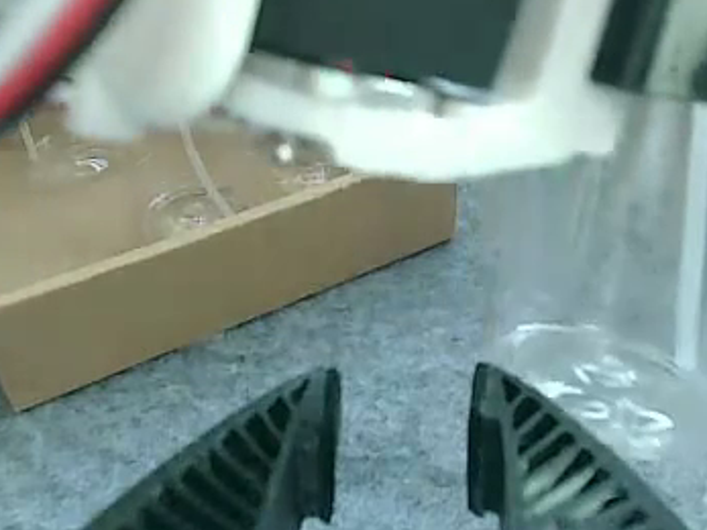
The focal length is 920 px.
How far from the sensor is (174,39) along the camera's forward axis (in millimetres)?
65

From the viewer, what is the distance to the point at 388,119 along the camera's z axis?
0.233 feet

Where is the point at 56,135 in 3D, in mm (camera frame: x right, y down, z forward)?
(-118, -52, 371)

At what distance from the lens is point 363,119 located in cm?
7.1

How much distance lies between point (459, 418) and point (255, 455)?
154mm

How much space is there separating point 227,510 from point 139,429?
0.557 feet

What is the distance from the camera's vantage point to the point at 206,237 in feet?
0.861

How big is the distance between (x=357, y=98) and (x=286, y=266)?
0.216 meters

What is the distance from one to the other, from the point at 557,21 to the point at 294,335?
0.735 ft

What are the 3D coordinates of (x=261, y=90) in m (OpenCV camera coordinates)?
(-0.007, -0.014, 0.071)

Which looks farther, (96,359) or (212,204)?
(212,204)

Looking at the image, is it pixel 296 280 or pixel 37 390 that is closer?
pixel 37 390

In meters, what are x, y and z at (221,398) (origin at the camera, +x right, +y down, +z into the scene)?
(-0.038, 0.038, 0.271)

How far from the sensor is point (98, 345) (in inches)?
10.61

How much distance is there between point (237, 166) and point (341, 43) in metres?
0.290

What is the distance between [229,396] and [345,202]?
6.7 centimetres

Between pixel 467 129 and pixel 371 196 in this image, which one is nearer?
pixel 467 129

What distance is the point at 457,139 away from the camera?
7.4cm

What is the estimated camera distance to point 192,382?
276mm

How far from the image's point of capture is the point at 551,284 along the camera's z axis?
0.978 ft

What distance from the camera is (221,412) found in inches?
10.49

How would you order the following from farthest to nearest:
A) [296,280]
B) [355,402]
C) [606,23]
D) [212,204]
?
[212,204]
[296,280]
[355,402]
[606,23]

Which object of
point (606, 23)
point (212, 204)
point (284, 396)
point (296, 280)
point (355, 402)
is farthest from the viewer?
point (212, 204)
